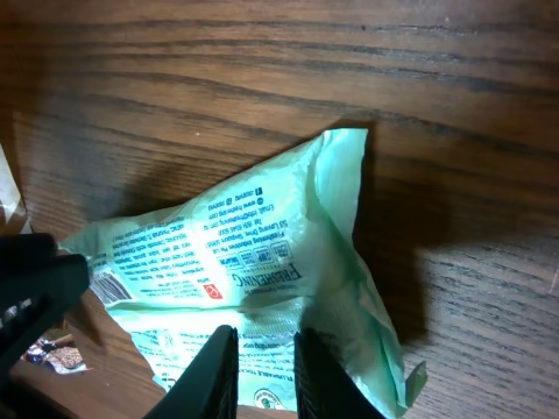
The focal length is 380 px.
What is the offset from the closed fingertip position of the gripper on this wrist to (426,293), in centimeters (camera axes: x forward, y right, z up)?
(0.4, 4.1, 1.2)

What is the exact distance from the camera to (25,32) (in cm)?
11.7

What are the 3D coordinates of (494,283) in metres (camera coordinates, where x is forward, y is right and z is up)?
(0.089, 0.050, -0.017)

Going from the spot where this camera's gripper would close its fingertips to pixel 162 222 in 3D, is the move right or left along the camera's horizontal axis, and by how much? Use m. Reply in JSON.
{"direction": "left", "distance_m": 0.031}

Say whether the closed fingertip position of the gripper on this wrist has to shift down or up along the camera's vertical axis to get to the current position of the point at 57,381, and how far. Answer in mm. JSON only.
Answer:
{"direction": "down", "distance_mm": 111}

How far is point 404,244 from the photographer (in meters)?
0.10

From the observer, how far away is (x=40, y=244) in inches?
5.00

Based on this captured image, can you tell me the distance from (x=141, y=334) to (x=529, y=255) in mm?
122

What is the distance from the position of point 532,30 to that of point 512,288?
5.5 cm

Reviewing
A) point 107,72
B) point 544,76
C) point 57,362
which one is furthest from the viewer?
point 57,362

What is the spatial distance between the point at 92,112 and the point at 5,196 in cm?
8.4

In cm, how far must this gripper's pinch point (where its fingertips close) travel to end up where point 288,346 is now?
0.8

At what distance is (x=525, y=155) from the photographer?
0.07m

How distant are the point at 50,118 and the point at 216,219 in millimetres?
85

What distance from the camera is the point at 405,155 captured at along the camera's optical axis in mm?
83

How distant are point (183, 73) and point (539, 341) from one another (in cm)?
11.1

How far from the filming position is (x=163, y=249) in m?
0.11

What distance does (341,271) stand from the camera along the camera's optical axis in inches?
3.53

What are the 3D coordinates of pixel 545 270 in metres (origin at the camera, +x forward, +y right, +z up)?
(0.082, 0.057, -0.013)

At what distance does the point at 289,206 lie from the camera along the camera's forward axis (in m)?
0.09

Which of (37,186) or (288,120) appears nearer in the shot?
(288,120)

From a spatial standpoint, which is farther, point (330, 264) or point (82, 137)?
point (82, 137)

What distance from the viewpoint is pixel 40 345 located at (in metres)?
0.20

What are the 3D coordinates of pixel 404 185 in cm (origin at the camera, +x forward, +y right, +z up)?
(8.7, 2.9, 0.5)

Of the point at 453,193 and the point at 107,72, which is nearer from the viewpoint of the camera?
the point at 453,193

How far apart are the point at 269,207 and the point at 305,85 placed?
2.9cm

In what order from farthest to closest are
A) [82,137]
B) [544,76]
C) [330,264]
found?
[82,137] → [330,264] → [544,76]
